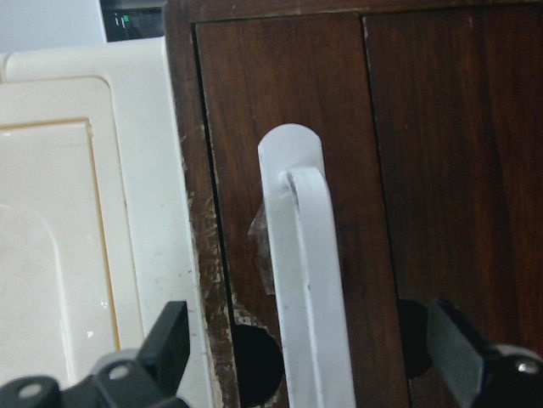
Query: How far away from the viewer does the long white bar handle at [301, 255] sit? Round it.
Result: approx. 0.15 m
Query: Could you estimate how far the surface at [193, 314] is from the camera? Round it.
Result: approx. 0.19 m
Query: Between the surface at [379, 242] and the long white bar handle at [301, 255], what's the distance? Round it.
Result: approx. 0.06 m
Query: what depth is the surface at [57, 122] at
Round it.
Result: approx. 0.18 m
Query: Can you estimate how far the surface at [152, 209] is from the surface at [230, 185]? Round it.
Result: approx. 0.04 m
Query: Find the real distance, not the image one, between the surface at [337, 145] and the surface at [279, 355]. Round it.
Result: approx. 0.10 m
